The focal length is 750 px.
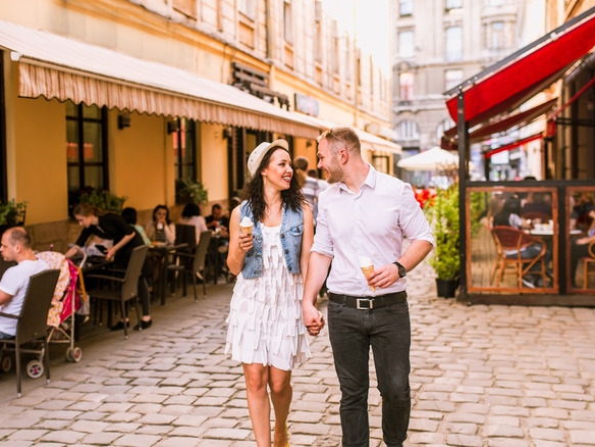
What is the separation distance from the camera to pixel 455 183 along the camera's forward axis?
11246mm

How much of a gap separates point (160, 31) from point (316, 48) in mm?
11762

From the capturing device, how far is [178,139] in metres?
13.6

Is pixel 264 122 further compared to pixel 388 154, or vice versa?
pixel 388 154

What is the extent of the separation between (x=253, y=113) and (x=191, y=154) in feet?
15.5

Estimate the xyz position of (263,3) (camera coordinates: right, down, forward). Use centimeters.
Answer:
(-82, -525, 1805)

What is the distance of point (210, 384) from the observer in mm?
5981

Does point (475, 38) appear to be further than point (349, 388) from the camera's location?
Yes

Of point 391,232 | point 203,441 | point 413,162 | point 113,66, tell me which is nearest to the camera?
point 391,232

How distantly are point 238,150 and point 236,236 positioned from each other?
13312 mm

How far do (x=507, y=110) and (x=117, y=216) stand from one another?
833 cm

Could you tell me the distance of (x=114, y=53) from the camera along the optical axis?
32.6 ft

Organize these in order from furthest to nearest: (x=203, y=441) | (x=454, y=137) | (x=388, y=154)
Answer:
(x=388, y=154)
(x=454, y=137)
(x=203, y=441)

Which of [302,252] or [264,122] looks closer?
[302,252]

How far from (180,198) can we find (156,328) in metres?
5.23

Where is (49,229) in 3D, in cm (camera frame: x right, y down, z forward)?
(-302, 7, 914)

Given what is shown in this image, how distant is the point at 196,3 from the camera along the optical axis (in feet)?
45.6

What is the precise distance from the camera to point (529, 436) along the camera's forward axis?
4682 mm

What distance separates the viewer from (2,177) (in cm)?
840

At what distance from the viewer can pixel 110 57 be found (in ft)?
29.6

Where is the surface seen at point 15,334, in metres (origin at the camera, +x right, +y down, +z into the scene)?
(-2.18, 0.85, 5.79)

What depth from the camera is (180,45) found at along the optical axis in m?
13.5

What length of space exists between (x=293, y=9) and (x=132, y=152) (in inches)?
422
